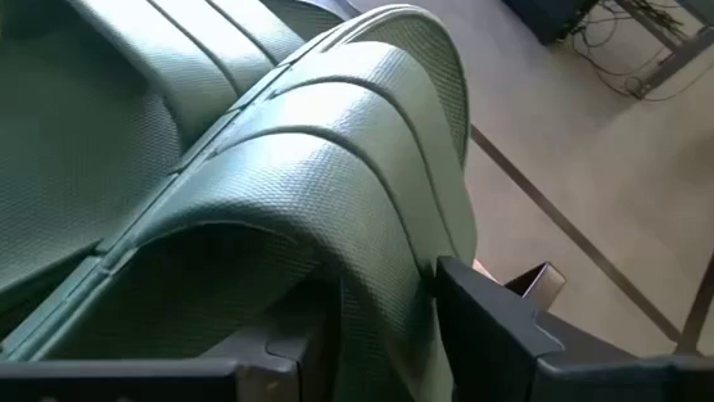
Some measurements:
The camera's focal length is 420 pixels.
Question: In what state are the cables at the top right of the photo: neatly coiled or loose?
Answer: The cables are loose and tangled.

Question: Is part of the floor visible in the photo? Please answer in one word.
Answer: Yes

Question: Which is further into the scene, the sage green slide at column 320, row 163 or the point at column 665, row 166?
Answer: When the sage green slide at column 320, row 163 and the point at column 665, row 166 are compared by camera distance, the farther is the point at column 665, row 166.

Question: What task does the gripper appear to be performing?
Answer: Grasping a green slide by its strap

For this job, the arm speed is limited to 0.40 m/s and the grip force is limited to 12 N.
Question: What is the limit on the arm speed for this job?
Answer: 0.40 m/s

